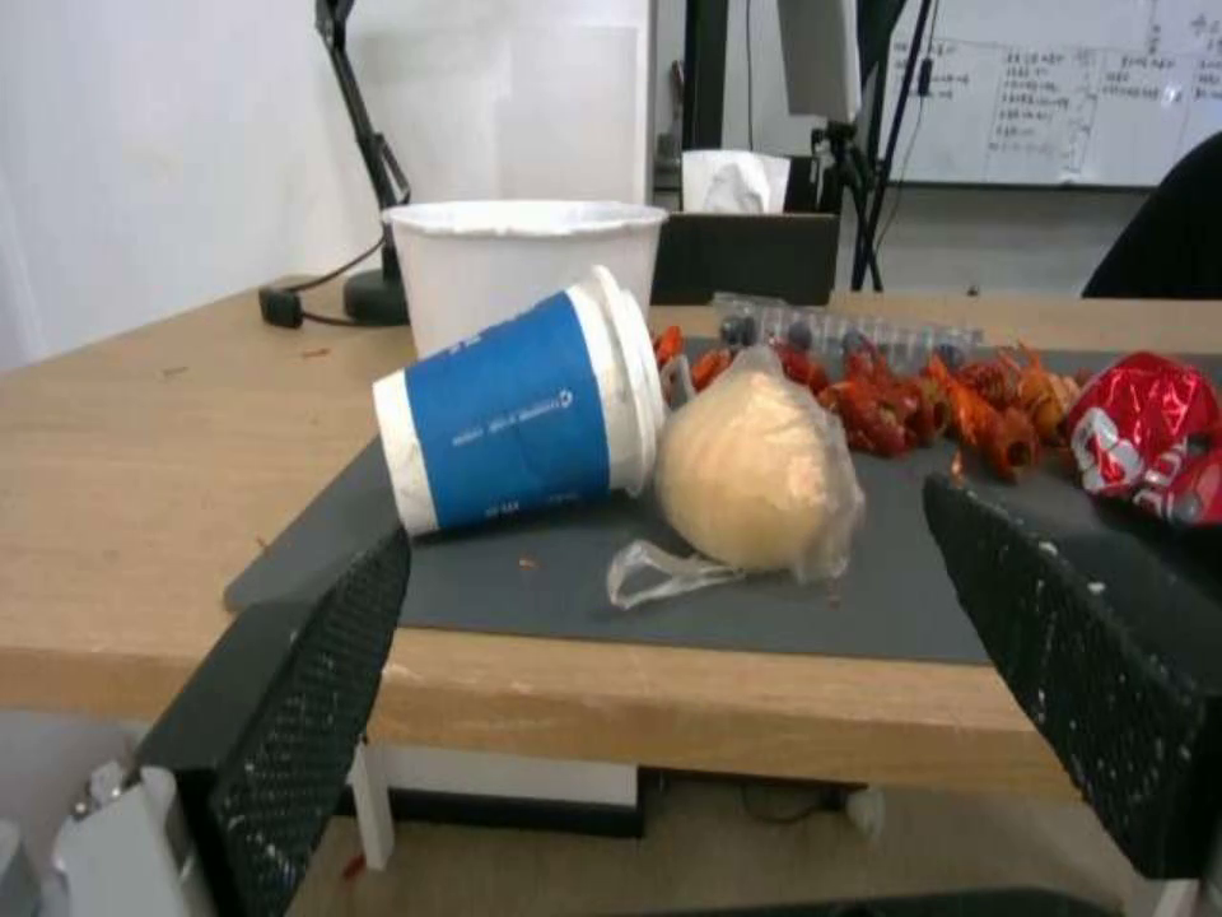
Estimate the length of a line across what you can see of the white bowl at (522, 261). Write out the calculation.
Real size ≈ 18.8 cm
Opposite edges: (404, 283), (658, 237)
Apparent size = sqrt((658 - 404)^2 + (283 - 237)^2) = 258 px
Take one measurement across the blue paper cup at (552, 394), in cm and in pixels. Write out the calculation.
Real size ≈ 12.4 cm
Opposite edges: (381, 435), (655, 371)
Apparent size = sqrt((655 - 381)^2 + (435 - 371)^2) = 281 px
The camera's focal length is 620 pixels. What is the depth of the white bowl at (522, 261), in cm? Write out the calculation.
Depth = focal length * real size / apparent size = 620 * 18.8 / 258 = 45.2 cm
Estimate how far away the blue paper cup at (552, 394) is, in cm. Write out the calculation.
Depth = focal length * real size / apparent size = 620 * 12.4 / 281 = 27.4 cm
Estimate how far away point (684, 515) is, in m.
0.271
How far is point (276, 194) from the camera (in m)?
0.835
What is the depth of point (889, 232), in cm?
261.0
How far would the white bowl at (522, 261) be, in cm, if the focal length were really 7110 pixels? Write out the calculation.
Depth = focal length * real size / apparent size = 7110 * 18.8 / 258 = 518.1 cm
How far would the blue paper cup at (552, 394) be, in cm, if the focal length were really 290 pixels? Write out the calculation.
Depth = focal length * real size / apparent size = 290 * 12.4 / 281 = 12.8 cm
